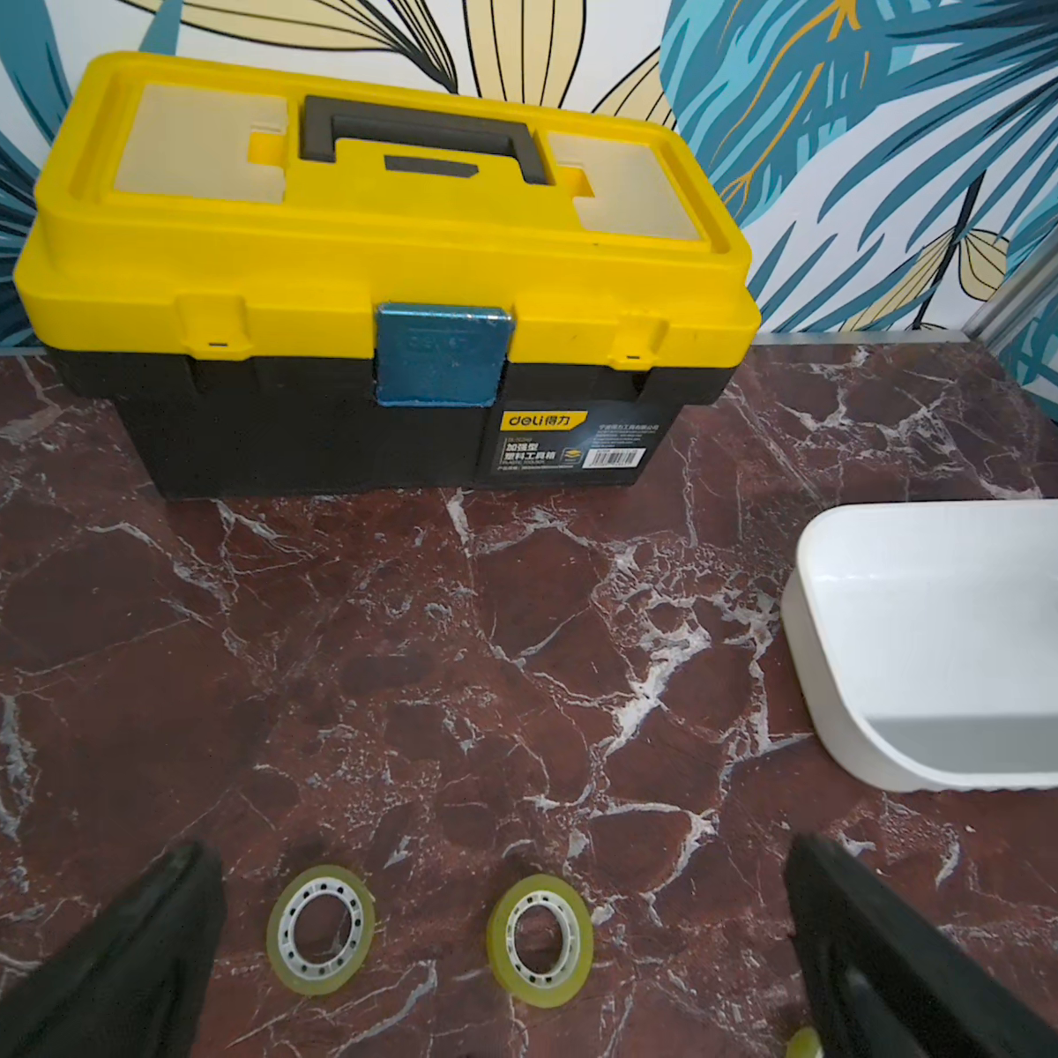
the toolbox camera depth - 270 millimetres
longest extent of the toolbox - 346 millimetres
